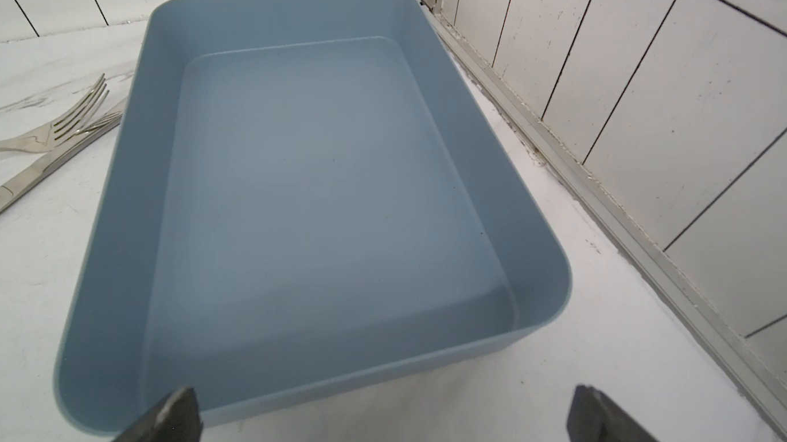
The horizontal offset in the image from the tool tip to the blue-grey storage box at pixel (315, 181) is 0.044 m left.
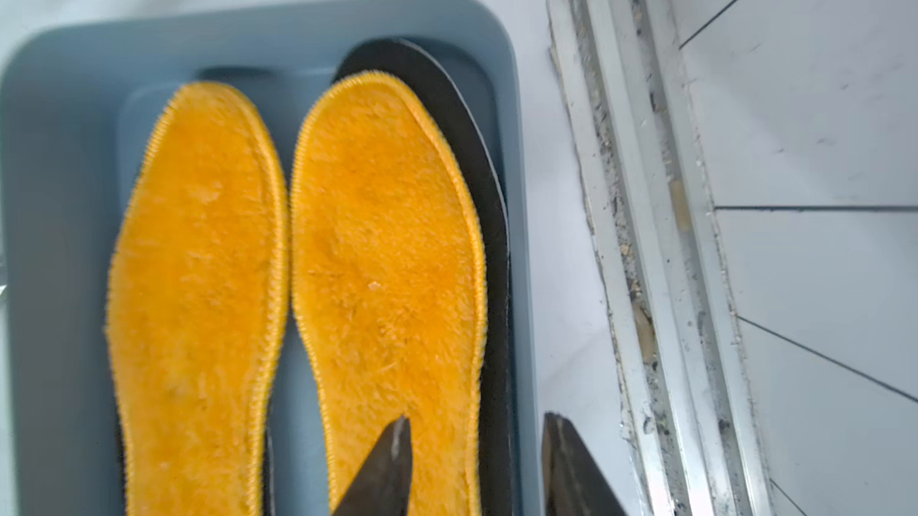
The horizontal offset in the image from the tool tip to the metal rail at pixel (626, 220) is 0.066 m right.
